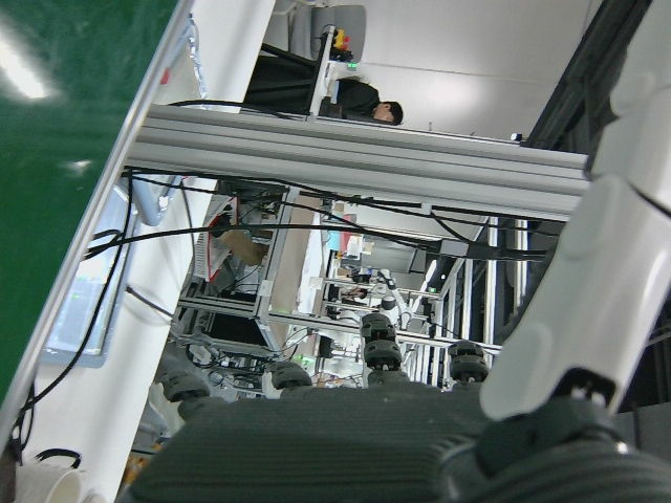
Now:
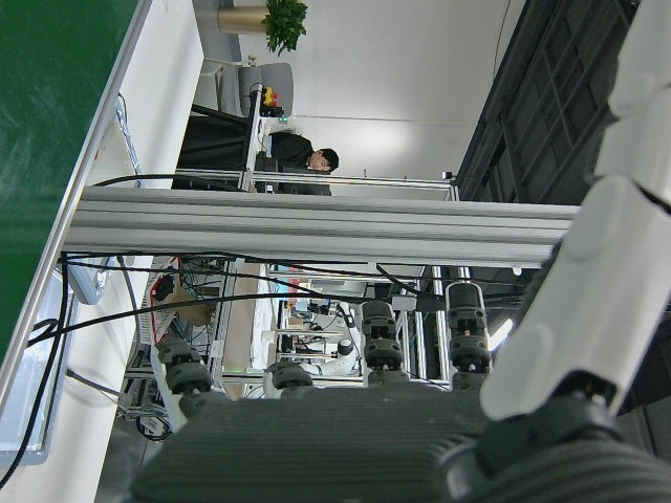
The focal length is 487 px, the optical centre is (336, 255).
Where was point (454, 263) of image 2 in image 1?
[512, 212]
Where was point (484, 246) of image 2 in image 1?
[546, 197]
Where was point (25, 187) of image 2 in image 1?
[96, 86]
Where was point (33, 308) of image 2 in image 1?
[97, 204]
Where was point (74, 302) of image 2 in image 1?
[138, 222]
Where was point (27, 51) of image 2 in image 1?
out of view
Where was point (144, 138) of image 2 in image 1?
[212, 70]
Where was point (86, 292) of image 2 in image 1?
[148, 213]
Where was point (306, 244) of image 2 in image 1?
[361, 178]
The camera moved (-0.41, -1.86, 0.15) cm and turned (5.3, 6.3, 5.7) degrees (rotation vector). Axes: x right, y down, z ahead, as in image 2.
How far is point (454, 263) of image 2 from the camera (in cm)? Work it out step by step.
In image 1: (512, 212)
Lens distortion: small
Corrected for the turn = (512, 212) rotated by (-5.3, -6.3, -5.7) degrees = (450, 244)
Shift in y = 244 − 263 = -19 px
Pixels from centre = 244 − 255 = -11 px
Depth = (focal length × move down − pixels from centre × move ahead) / shift = (487 × (-1.86) − (-11) × 0.15) / (-19) = (-905.82 − (-1.65)) / (-19) = -904.17 / (-19) = 47.6 cm
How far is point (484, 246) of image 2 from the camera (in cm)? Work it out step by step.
In image 1: (546, 197)
Lens distortion: small
Corrected for the turn = (546, 197) rotated by (-5.3, -6.3, -5.7) degrees = (480, 227)
Shift in y = 227 − 246 = -19 px
Pixels from centre = 227 − 255 = -28 px
Depth = (focal length × move down − pixels from centre × move ahead) / shift = (487 × (-1.86) − (-28) × 0.15) / (-19) = (-905.82 − (-4.2)) / (-19) = -901.62 / (-19) = 47.5 cm
